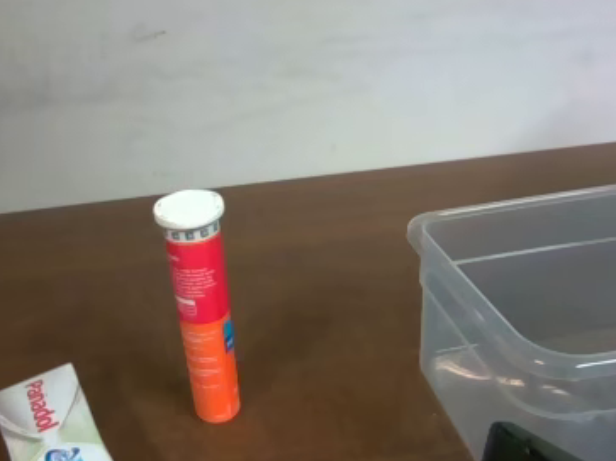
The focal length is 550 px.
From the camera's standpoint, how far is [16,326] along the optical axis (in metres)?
0.40

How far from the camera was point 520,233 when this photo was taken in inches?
13.24

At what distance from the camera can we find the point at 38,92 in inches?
21.65

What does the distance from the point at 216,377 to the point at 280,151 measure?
0.37 metres

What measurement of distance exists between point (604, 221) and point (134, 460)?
303 millimetres

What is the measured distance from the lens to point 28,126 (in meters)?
0.56

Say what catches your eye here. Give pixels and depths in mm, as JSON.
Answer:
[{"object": "white cap", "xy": [189, 209], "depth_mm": 262}]

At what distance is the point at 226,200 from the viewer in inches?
23.54

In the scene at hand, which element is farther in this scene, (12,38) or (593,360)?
(12,38)

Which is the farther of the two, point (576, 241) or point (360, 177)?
point (360, 177)

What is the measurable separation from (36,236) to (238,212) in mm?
212

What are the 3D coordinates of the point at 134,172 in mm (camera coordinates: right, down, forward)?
(-197, -67, 610)

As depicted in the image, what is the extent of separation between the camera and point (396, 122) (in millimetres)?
641

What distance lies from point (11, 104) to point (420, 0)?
1.424 feet

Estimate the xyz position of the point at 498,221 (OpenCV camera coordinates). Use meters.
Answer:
(0.104, -0.005, 0.328)

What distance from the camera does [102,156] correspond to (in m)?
0.59

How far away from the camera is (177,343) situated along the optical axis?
38.3 cm

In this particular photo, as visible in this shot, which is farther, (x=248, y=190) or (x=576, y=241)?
(x=248, y=190)
